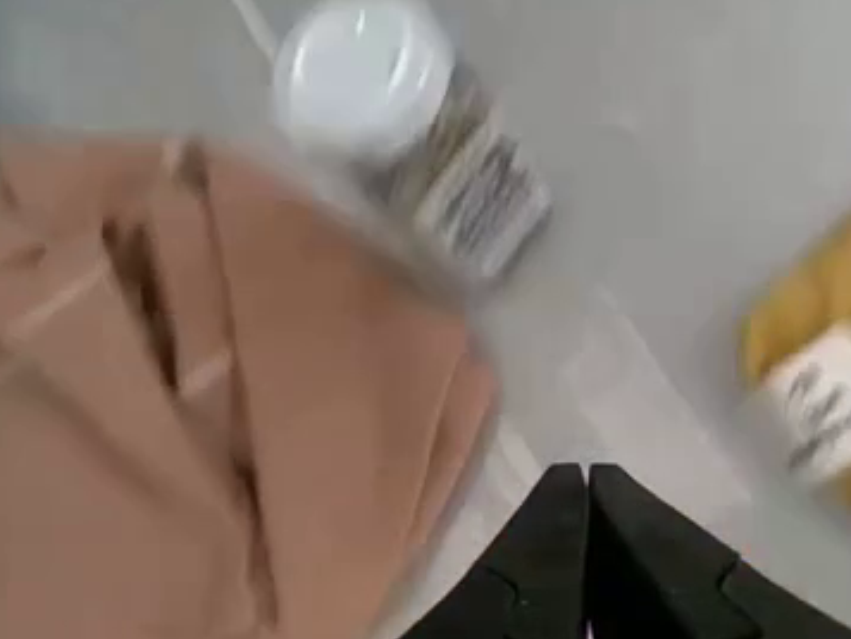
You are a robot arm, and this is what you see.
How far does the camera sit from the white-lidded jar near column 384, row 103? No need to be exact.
7 inches
